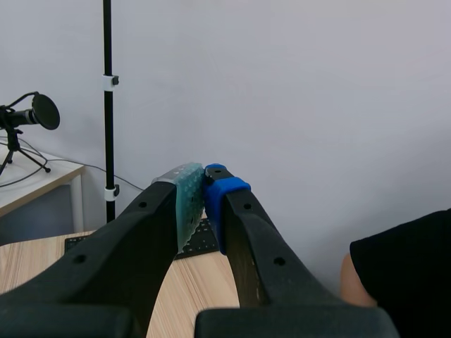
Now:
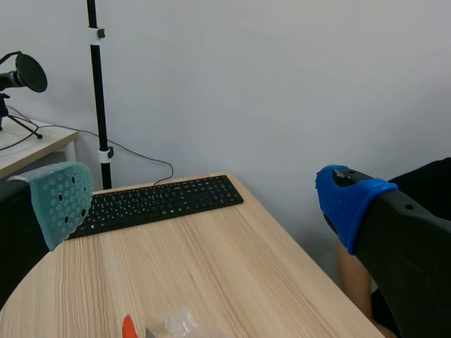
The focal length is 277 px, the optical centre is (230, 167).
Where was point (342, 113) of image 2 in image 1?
[344, 158]
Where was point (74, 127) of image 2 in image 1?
[82, 161]
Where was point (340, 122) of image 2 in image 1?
[343, 166]
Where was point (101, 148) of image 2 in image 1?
[107, 187]
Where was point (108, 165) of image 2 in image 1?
[113, 203]
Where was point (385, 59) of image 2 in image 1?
[386, 109]
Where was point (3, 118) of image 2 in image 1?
[14, 152]
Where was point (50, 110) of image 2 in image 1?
[60, 145]
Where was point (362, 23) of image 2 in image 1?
[363, 76]
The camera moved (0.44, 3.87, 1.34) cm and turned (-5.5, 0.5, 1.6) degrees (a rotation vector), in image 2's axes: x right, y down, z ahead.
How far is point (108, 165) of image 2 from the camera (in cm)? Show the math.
Same point in image 1: (113, 203)
Lens distortion: small
Without the rotation = (113, 203) rotated by (5.5, -0.5, -1.6) degrees = (112, 180)
Disparity in y = 180 - 165 = 15 px
Pixels from centre = 180 - 167 = 13 px
Depth = (focal length · move down - pixels from centre · move ahead) / disparity = (277 · 3.87 - 13 · 1.34) / 15 = (1071.99 - 17.42) / 15 = 1054.57 / 15 = 70.3 cm
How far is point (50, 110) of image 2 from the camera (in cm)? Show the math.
Same point in image 1: (60, 145)
Lens distortion: small
Without the rotation = (60, 145) rotated by (5.5, -0.5, -1.6) degrees = (54, 123)
Disparity in y = 123 - 110 = 13 px
Pixels from centre = 123 - 167 = -44 px
Depth = (focal length · move down - pixels from centre · move ahead) / disparity = (277 · 3.87 - (-44) · 1.34) / 13 = (1071.99 - (-58.96)) / 13 = 1130.95 / 13 = 87.0 cm
